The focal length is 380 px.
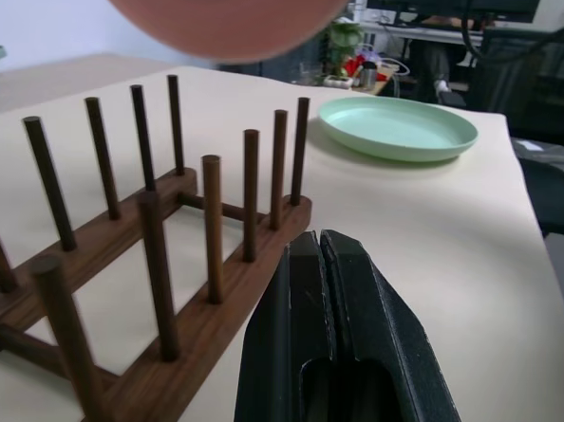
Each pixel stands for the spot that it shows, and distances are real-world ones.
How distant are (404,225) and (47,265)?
25.3 centimetres

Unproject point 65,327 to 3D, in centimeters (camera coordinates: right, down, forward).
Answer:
(-5.7, 3.1, 9.9)

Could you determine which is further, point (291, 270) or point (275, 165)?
point (275, 165)

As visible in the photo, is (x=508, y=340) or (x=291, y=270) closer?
(x=291, y=270)

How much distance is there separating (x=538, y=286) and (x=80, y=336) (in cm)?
26.4

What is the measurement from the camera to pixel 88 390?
113 mm

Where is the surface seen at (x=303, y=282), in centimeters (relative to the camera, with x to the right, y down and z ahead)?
(0.4, 1.4, 7.3)

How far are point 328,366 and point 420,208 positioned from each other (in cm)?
28.3

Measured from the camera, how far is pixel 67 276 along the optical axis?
0.207 m

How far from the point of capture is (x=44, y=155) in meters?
0.185

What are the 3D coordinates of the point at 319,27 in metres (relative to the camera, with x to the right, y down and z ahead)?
(0.018, -0.089, 0.182)

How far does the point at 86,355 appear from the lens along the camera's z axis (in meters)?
0.107

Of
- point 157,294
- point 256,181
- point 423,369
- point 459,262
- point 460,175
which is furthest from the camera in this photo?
point 460,175

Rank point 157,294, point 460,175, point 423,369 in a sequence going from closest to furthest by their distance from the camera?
point 423,369, point 157,294, point 460,175

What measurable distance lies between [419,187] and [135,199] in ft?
0.821

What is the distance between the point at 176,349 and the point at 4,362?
0.277 ft

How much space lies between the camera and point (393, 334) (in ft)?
0.210

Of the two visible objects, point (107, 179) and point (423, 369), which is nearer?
point (423, 369)

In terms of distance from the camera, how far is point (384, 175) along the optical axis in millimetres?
370

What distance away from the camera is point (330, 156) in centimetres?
40.1

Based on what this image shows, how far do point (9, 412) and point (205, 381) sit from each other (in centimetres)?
7.8

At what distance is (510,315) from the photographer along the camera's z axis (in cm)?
21.7

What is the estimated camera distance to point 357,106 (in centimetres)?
54.4
